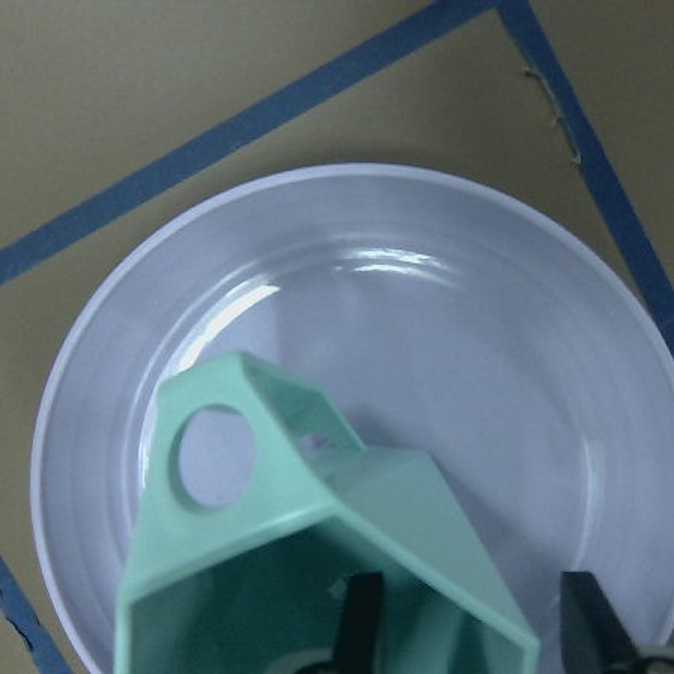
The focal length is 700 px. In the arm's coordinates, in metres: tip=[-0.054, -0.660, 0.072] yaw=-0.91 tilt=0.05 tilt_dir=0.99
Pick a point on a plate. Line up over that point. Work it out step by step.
Plate: pixel (468, 334)
Where the gripper would land: (471, 614)
Gap right in the image ≈ 0.004 m
Gap up in the image ≈ 0.062 m
Image right, in the arm's axes = (cos(yaw), sin(yaw)) = (cos(-0.91), sin(-0.91)) = (0.614, -0.790)
Image up, in the arm's axes = (-sin(yaw), cos(yaw)) = (0.790, 0.614)
Move = gap right × image right + gap up × image up = 0.004 × (0.614, -0.790) + 0.062 × (0.790, 0.614) = (0.051, 0.035) m
Target = tip + move = (-0.054, -0.660) + (0.051, 0.035) = (-0.003, -0.625) m
Length of the move = √(0.051² + 0.035²) = 0.062 m
Lined up before the move (within 0.02 m)? 0.062 ≥ 0.02, so no
